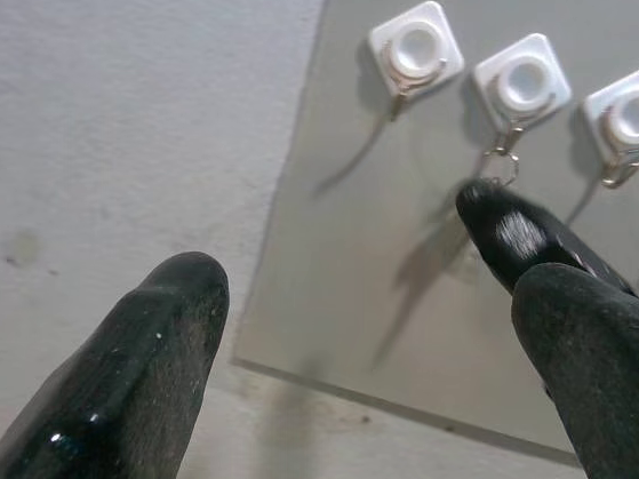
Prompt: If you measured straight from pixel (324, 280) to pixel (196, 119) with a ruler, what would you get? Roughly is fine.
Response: 12 cm or so.

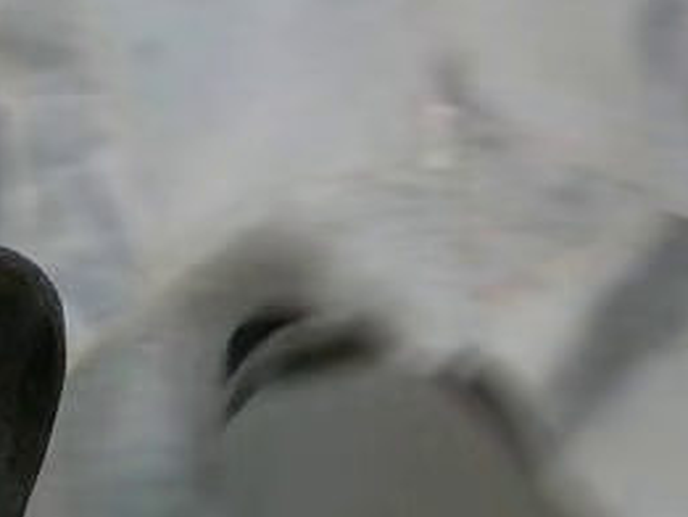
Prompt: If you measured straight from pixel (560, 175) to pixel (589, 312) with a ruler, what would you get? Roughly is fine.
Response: 9 cm or so.

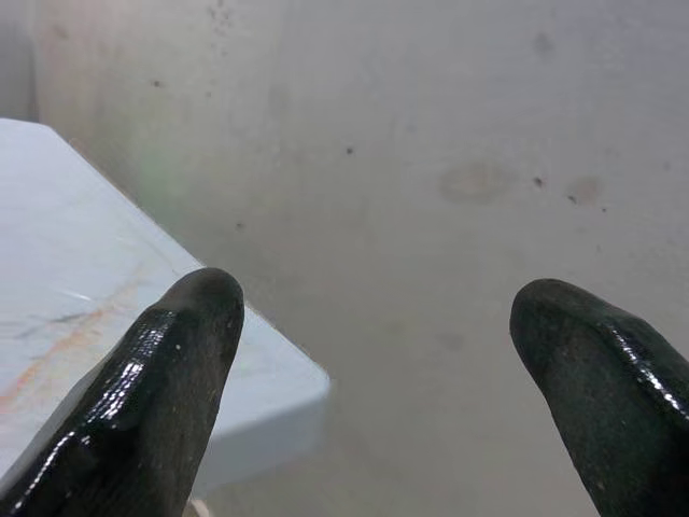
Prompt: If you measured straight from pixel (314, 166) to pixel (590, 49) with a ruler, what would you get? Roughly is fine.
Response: 34 cm or so.

